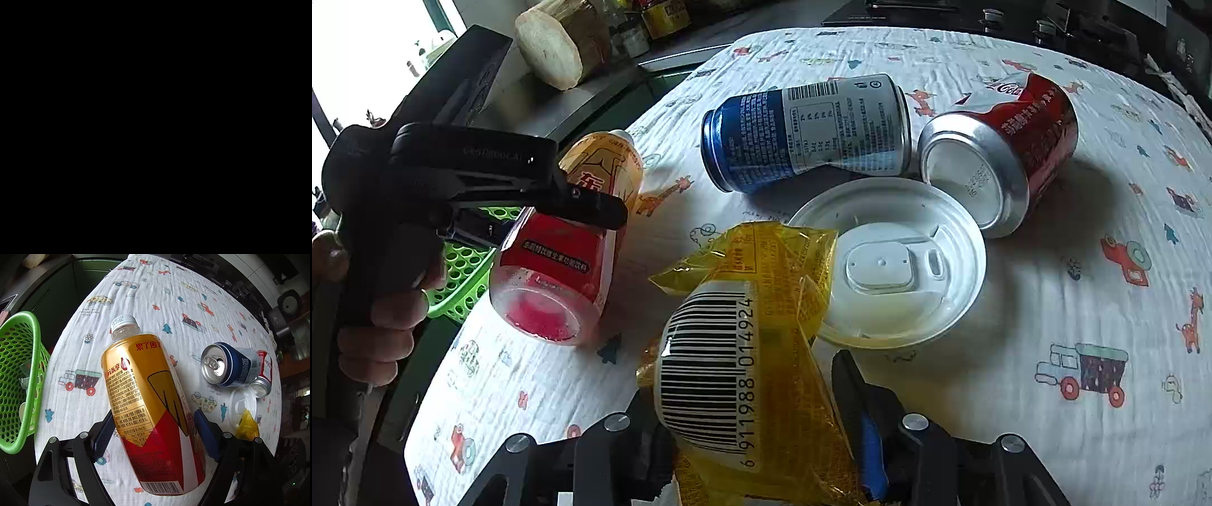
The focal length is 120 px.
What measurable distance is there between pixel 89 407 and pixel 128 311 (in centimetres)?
14.9

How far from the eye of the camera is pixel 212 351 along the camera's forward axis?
0.487 ft

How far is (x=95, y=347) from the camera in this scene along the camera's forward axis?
0.446 ft

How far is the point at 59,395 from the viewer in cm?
10.9

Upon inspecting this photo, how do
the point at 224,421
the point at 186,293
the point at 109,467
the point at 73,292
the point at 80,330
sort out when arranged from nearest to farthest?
the point at 109,467
the point at 80,330
the point at 224,421
the point at 186,293
the point at 73,292

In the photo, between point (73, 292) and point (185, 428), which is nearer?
point (185, 428)

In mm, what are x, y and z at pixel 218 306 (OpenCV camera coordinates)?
(174, -204, 255)

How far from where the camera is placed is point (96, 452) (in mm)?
62

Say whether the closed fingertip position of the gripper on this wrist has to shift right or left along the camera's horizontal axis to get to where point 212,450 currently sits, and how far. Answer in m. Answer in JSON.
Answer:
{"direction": "right", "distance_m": 0.040}

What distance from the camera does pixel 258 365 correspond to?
14.1cm

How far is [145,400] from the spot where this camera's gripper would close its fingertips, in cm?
5.4

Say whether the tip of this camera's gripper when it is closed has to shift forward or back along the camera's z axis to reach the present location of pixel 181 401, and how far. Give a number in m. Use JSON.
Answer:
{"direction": "back", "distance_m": 0.037}

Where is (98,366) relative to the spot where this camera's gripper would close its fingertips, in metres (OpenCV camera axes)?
(-0.070, -0.050, 0.002)

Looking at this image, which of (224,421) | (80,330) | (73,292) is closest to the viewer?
(80,330)

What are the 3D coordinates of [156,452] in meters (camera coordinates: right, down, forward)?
(0.000, 0.052, 0.074)

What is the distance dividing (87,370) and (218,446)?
0.495 ft

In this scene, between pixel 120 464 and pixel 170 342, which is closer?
pixel 120 464

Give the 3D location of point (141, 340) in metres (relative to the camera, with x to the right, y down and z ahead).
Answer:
(-0.011, -0.031, 0.091)

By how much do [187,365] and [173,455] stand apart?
12.8 cm

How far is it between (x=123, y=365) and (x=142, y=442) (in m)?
0.060

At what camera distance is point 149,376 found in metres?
0.085

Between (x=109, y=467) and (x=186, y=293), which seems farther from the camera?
(x=186, y=293)

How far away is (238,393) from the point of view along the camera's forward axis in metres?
0.190

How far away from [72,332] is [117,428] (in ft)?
0.468

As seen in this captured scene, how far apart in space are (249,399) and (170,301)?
0.841 ft

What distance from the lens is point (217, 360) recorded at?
0.469 ft

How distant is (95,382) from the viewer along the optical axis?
128 millimetres
